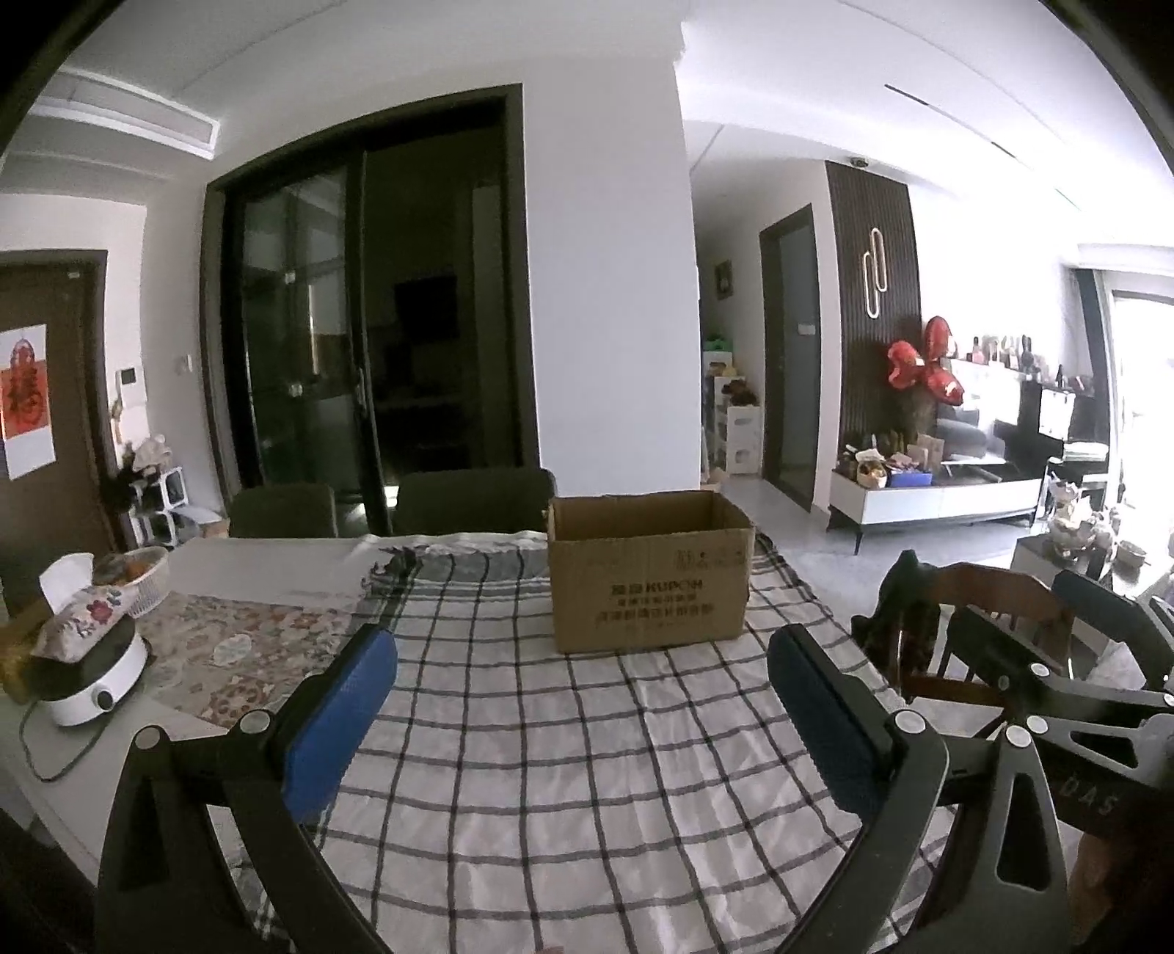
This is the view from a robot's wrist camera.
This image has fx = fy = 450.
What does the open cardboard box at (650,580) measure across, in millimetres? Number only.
228
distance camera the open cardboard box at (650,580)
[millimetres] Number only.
488
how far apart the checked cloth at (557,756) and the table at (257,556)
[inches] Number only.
32.9
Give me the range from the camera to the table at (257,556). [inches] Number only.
32.0
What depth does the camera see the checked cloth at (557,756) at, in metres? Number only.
0.370
